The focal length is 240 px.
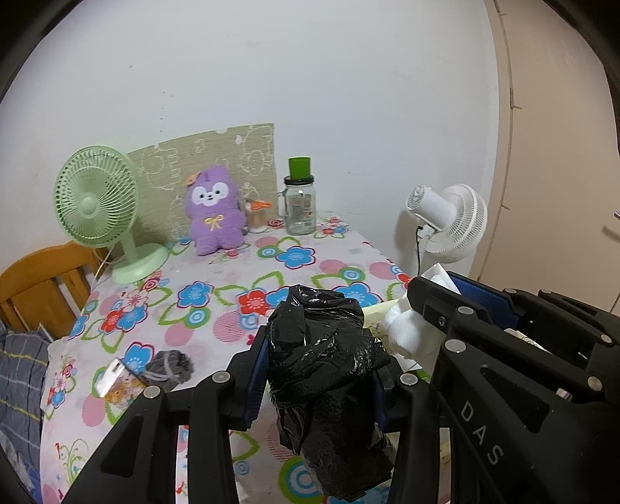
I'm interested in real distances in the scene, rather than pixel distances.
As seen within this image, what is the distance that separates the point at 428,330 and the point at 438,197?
27.46 inches

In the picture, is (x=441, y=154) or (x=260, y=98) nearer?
(x=260, y=98)

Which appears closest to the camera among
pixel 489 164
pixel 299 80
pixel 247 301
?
pixel 247 301

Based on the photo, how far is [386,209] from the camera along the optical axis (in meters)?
0.806

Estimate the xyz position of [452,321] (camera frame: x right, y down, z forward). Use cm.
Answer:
(5.4, 1.9, 7.9)

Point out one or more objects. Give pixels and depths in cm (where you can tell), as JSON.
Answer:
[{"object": "green fan", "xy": [96, 201]}, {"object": "crumpled black plastic bag", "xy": [325, 372], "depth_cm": 8.5}, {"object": "small bottle", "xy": [256, 216], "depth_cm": 58.2}, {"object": "white sheet", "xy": [407, 330], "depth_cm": 11.0}, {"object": "purple plush toy", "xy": [213, 211], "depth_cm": 49.9}, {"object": "phone", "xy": [112, 382]}]

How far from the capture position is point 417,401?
61 millimetres

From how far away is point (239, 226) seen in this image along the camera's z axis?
539 millimetres

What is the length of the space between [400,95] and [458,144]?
0.362m

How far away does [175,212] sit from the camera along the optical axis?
57.1 cm

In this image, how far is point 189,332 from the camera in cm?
32.2

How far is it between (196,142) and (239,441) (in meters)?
0.634

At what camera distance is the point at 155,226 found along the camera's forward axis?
0.563 metres

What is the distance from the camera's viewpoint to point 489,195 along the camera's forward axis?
91.7cm

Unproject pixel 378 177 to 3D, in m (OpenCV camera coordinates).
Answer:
(0.220, -0.311, 0.729)

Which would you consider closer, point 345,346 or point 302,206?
point 345,346

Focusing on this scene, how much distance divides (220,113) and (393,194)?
2.019 ft

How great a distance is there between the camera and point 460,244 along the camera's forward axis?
0.619 meters
